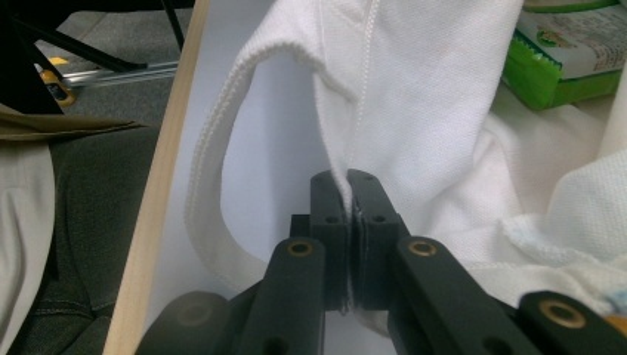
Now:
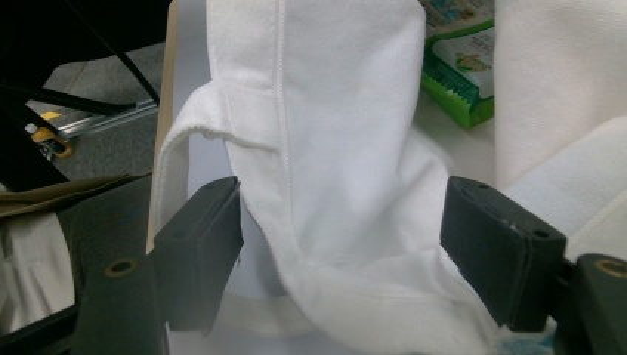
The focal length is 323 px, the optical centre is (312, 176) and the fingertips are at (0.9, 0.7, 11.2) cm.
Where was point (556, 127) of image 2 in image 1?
out of view
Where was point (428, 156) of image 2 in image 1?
[493, 139]
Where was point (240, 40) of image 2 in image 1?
out of view
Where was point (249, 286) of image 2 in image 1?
[258, 242]
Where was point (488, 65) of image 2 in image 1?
[573, 44]
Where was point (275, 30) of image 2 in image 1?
out of view
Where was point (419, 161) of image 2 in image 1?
[485, 145]
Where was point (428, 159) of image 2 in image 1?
[492, 142]
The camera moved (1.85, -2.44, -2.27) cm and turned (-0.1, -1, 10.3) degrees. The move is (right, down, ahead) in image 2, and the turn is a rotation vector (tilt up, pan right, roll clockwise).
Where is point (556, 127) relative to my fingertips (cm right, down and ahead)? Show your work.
In image 1: out of view, so can't triangulate
Estimated depth ≈ 11.8 cm
Right of the camera = (x - centre x) * depth / focal length = (556 - 312) * 11.8 / 323 = 8.9 cm
Down from the camera = (y - centre y) * depth / focal length = (127 - 176) * 11.8 / 323 = -1.8 cm
Offset = (right, down, depth) - fingertips = (8.9, -1.8, 11.8) - (0.9, 0.7, 11.2) = (8.0, -2.5, 0.6) cm
If I closed now, would that point be between the fingertips? no
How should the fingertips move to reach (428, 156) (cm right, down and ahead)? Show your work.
In image 1: (493, 139)
Lens distortion: small
Corrected for the turn = (493, 139) rotated by (0.1, 1, -10.3) degrees = (491, 105)
Disparity in x = 491 - 428 = 63 px
Pixels from centre = 491 - 312 = 179 px
Depth = (focal length * move right - pixels from centre * move ahead) / disparity = (323 * 1.85 - 179 * (-2.27)) / 63 = (597.55 - (-406.33)) / 63 = 1003.88 / 63 = 15.9 cm
Right of the camera = (x - centre x) * depth / focal length = (428 - 312) * 15.9 / 323 = 5.7 cm
Down from the camera = (y - centre y) * depth / focal length = (156 - 176) * 15.9 / 323 = -1.0 cm
Offset = (right, down, depth) - fingertips = (5.7, -1.0, 15.9) - (0.9, 0.7, 11.2) = (4.8, -1.7, 4.7) cm
If I closed now, would that point be between the fingertips? no
